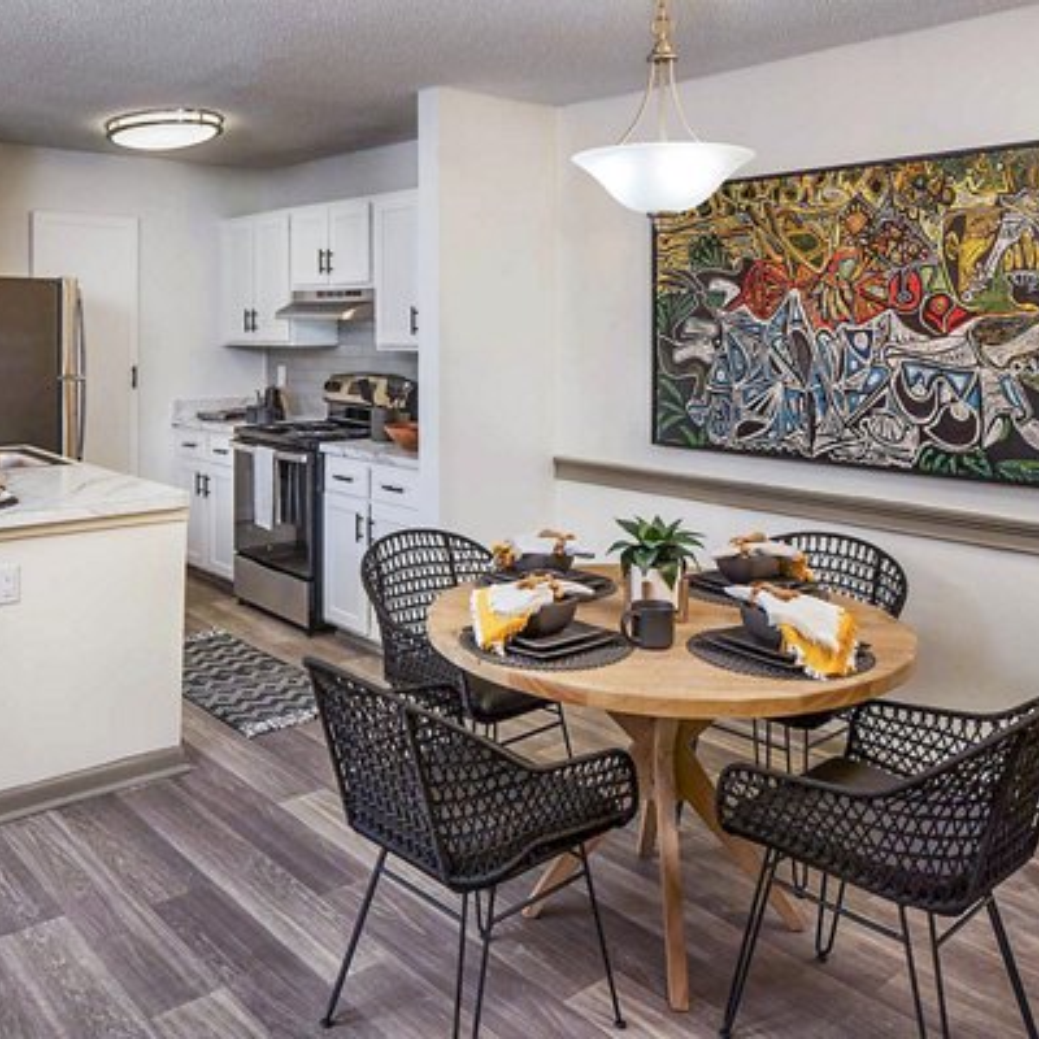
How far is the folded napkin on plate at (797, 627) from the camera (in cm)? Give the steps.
Opposite edges: (736, 585), (846, 676)
Real size ~ 30.2 cm
Size in pixels = sqrt((846 - 736)**2 + (676 - 585)**2) = 143 px
Focal length ~ 1110 px
Distance from the camera = focal length * real size / size in pixels = 1110 * 30.2 / 143 = 234.4 cm
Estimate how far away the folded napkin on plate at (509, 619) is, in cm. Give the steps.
Opposite edges: (470, 601), (553, 601)
Real size ~ 19.0 cm
Size in pixels = 553 - 470 = 83 px
Distance from the camera = focal length * real size / size in pixels = 1110 * 19.0 / 83 = 254.1 cm
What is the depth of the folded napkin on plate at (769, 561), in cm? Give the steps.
Opposite edges: (714, 560), (807, 557)
Real size ~ 25.9 cm
Size in pixels = sqrt((807 - 714)**2 + (560 - 557)**2) = 93 px
Distance from the camera = focal length * real size / size in pixels = 1110 * 25.9 / 93 = 309.1 cm
